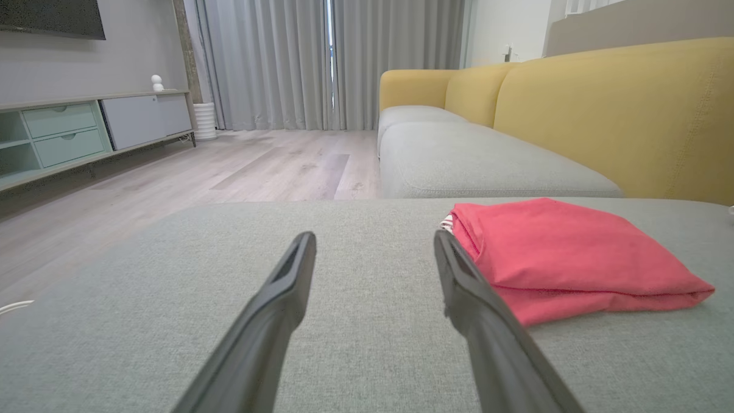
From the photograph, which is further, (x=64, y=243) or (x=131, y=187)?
(x=131, y=187)

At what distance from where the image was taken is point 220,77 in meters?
3.512

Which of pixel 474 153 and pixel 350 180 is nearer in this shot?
pixel 474 153

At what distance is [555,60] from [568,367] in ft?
4.330

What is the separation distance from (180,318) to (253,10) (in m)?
3.910

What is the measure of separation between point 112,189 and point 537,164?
6.901 feet

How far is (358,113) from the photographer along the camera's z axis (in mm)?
3627

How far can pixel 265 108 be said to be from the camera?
364.3 cm

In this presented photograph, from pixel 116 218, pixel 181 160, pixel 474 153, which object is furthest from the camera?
pixel 181 160

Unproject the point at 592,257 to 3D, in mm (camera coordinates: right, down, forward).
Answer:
(198, 45, 250)

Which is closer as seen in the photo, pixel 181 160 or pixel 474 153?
pixel 474 153

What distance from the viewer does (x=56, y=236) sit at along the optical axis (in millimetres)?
1172

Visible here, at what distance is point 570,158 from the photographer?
3.109ft

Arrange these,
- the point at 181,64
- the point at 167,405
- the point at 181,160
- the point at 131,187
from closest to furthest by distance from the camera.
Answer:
the point at 167,405 → the point at 131,187 → the point at 181,160 → the point at 181,64

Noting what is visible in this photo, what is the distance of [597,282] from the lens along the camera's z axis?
0.231 meters

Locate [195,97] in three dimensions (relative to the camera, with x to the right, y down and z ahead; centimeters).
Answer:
(-170.6, -109.3, 299.1)

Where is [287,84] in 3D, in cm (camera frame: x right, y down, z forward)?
(-92.7, -143.6, 353.7)

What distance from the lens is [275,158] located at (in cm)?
232.4

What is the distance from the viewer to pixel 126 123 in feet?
6.364

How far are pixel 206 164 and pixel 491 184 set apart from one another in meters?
2.118

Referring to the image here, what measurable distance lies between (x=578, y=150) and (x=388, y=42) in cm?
297.1

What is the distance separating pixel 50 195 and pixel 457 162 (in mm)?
2131

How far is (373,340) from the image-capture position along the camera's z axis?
0.220 m
